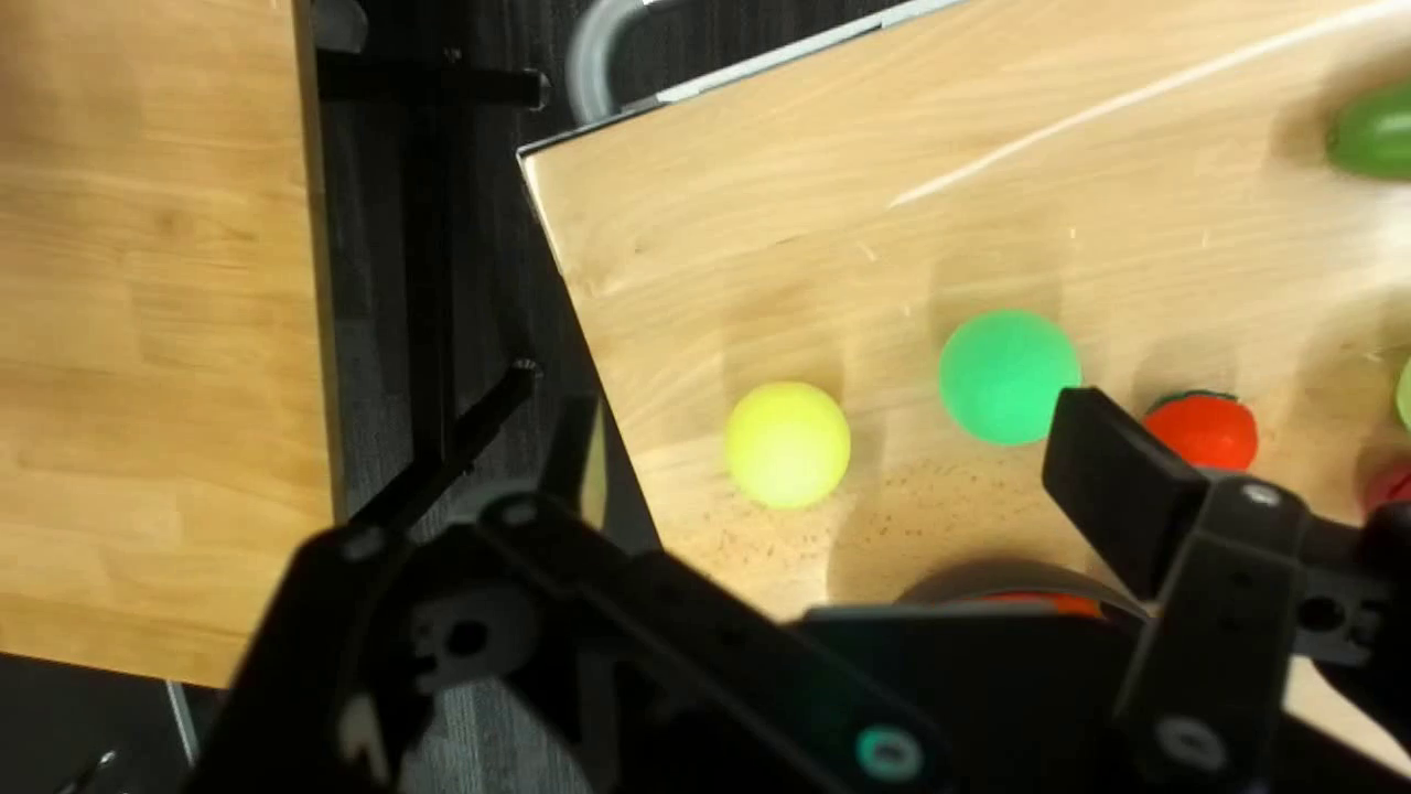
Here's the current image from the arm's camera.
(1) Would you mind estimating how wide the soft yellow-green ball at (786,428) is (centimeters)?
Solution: 5.8 centimeters
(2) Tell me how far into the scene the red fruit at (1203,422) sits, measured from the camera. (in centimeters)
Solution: 36.9 centimeters
